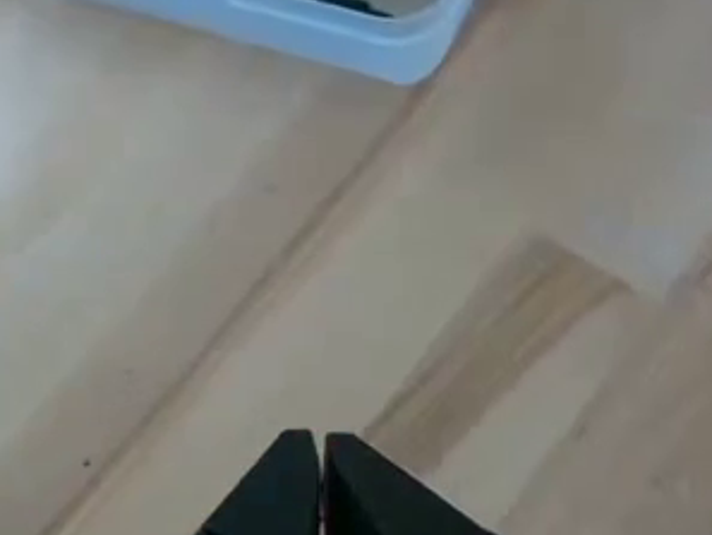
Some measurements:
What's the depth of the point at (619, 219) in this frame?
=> 25.2 cm.
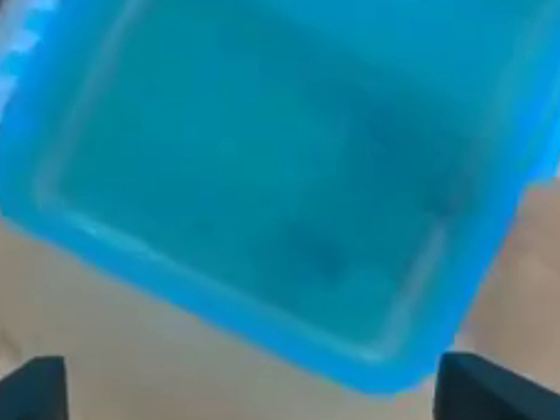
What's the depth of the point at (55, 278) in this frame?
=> 23.3 cm.
